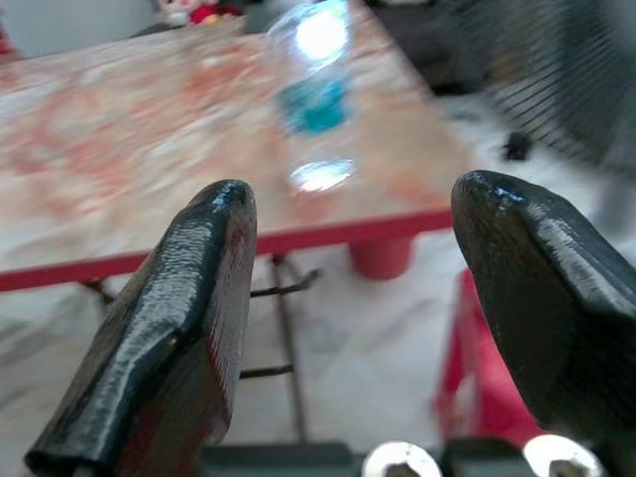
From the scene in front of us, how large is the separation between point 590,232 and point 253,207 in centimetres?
6.3

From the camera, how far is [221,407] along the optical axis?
0.210 ft

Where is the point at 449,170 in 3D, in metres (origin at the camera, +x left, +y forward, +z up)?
(-0.108, 0.359, 0.057)

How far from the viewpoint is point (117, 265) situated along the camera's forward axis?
32.4 centimetres

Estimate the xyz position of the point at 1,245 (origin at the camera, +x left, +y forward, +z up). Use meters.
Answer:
(0.260, 0.354, -0.006)

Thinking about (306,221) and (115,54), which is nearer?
(306,221)

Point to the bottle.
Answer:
[316, 96]

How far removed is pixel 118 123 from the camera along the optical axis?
571 millimetres

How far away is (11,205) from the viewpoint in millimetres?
415

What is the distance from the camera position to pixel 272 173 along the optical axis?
389 millimetres

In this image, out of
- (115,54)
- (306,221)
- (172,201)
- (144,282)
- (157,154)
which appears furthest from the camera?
(115,54)

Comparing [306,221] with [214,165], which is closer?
[306,221]

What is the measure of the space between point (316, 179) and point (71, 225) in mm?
212

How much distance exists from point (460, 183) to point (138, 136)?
0.502m

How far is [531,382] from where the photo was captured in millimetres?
71

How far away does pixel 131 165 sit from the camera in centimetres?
45.6

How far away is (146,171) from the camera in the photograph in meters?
0.437

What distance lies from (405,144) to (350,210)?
0.110 metres
